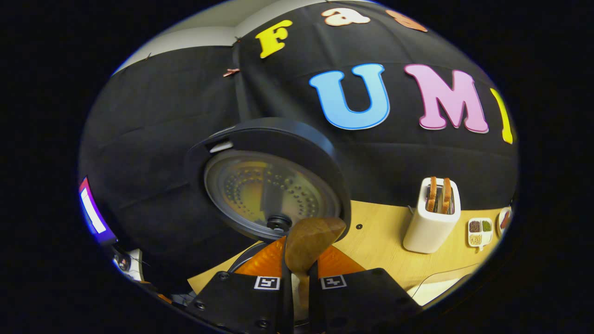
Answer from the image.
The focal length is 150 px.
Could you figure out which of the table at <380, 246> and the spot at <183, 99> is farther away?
the spot at <183, 99>
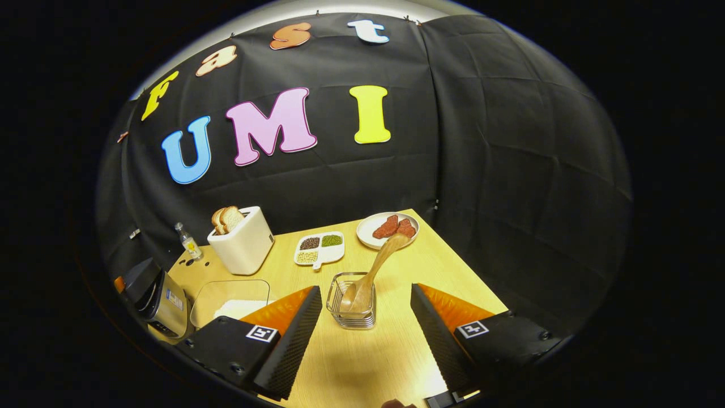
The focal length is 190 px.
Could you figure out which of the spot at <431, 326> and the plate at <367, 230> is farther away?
the plate at <367, 230>
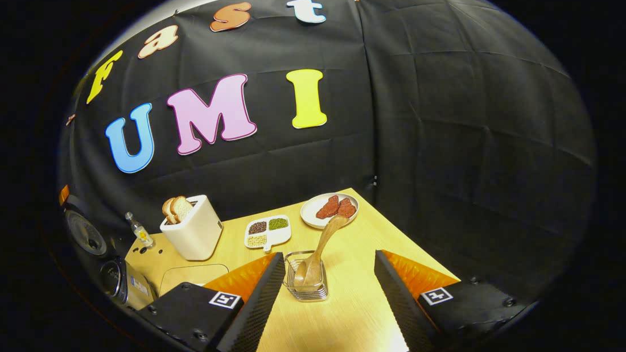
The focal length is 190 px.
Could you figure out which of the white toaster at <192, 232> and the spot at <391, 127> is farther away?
the spot at <391, 127>
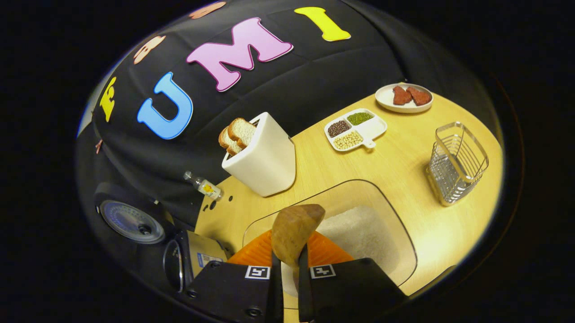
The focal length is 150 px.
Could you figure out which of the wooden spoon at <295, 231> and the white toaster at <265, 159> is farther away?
the white toaster
